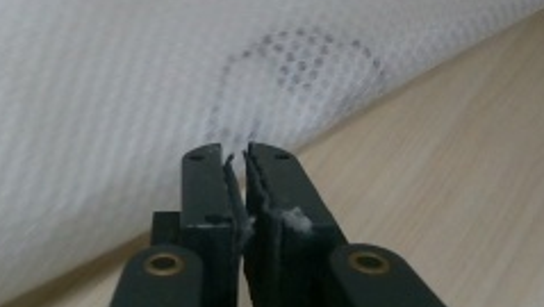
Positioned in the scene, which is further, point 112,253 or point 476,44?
point 476,44

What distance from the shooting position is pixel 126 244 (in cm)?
11.7

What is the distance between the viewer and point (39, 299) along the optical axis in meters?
0.11

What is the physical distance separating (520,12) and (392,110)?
0.201 ft

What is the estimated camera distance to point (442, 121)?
167 mm

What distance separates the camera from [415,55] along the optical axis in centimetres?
16.6

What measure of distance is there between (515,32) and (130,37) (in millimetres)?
138

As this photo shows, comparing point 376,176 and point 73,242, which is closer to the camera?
point 73,242

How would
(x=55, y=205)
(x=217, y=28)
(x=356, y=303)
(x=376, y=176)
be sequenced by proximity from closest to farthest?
(x=356, y=303) → (x=55, y=205) → (x=217, y=28) → (x=376, y=176)

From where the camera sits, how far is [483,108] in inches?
6.79

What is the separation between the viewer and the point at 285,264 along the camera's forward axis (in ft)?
0.24

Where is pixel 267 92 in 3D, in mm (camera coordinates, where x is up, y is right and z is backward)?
(15, -2, -126)

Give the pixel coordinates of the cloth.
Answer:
[58,26]

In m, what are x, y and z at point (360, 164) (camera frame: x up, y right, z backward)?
(-0.003, 0.026, -0.156)

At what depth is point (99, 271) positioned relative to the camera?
0.12m

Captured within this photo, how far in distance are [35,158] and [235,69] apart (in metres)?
0.05

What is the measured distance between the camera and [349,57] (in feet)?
0.46

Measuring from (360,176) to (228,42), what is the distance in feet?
0.19
